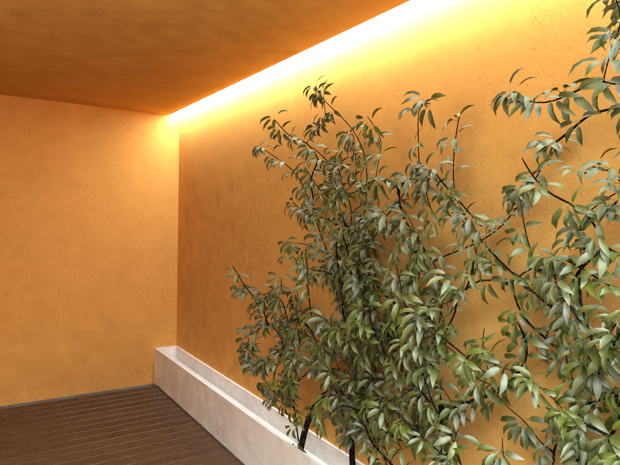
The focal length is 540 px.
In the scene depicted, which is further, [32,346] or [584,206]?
[32,346]

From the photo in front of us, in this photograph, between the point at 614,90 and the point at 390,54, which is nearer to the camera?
the point at 614,90

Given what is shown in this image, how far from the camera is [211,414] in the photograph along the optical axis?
4617 millimetres

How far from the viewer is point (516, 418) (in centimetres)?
235

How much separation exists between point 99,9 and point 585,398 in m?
2.98

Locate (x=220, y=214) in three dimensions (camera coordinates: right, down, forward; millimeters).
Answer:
(-852, -175, 5090)

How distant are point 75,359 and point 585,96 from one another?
5.26 metres

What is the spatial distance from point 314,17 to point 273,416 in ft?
9.47

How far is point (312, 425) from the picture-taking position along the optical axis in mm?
2940

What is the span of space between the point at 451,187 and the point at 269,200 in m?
2.23

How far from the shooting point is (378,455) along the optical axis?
313cm

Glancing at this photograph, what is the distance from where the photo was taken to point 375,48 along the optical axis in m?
3.16

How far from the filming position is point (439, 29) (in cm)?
273

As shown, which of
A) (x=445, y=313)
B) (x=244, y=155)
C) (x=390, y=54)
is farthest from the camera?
(x=244, y=155)

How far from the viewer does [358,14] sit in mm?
2947

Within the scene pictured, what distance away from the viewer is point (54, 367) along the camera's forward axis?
5.45 m

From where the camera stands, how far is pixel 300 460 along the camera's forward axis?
11.1ft

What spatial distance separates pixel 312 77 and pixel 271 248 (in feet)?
4.41

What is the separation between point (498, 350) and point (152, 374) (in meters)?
4.54

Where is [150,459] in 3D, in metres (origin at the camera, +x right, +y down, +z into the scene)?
(-1.22, 1.74, 4.10)

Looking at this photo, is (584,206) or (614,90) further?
(614,90)

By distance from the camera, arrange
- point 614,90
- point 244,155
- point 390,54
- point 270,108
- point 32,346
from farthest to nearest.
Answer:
point 32,346
point 244,155
point 270,108
point 390,54
point 614,90

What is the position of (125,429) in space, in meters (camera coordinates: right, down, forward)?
(-1.61, 1.71, 4.67)
